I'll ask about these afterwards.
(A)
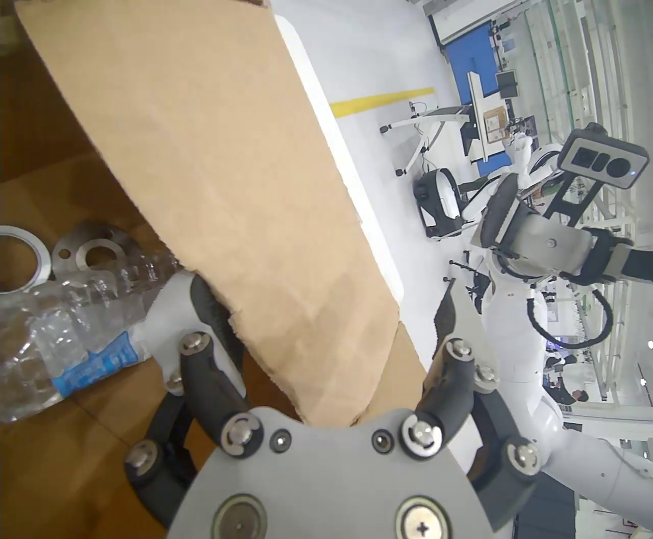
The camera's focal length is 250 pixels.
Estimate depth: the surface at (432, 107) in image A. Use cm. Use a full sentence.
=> Looking through the camera, the surface at (432, 107) in image A is about 350 centimeters away.
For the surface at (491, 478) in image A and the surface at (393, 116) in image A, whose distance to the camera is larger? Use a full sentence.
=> Comparing the surface at (393, 116) in image A and the surface at (491, 478) in image A, the more distant object is the surface at (393, 116) in image A.
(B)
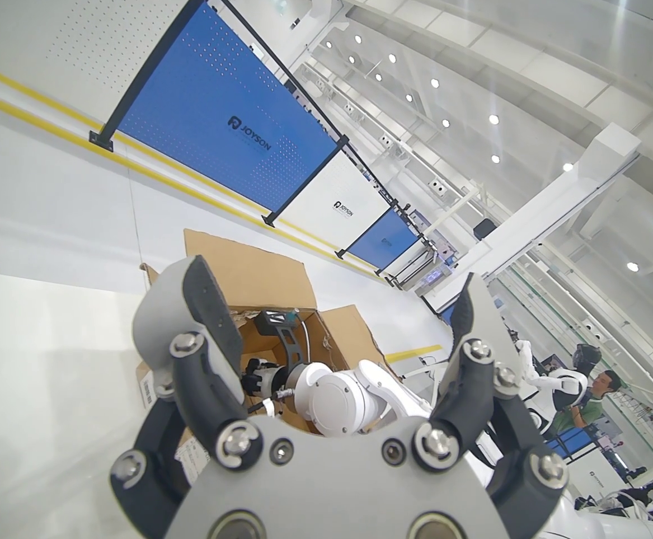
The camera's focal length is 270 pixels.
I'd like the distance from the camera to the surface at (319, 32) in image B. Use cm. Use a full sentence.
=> Seen from the camera, the surface at (319, 32) in image B lies at a depth of 831 centimeters.
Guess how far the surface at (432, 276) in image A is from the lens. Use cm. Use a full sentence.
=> The surface at (432, 276) in image A has a depth from the camera of 270 centimeters.
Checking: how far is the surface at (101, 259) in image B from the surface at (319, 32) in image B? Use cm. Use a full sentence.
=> The distance separating the surface at (101, 259) in image B and the surface at (319, 32) in image B is roughly 1058 centimeters.
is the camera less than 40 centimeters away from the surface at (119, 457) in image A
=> Yes
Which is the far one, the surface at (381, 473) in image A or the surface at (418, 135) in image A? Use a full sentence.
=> Of the pair the surface at (381, 473) in image A and the surface at (418, 135) in image A, the one farther out is the surface at (418, 135) in image A.
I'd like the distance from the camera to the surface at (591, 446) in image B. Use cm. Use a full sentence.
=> The surface at (591, 446) in image B has a depth from the camera of 405 centimeters.
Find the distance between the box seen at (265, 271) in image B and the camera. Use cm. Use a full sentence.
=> The depth at the box seen at (265, 271) in image B is 52 centimeters.
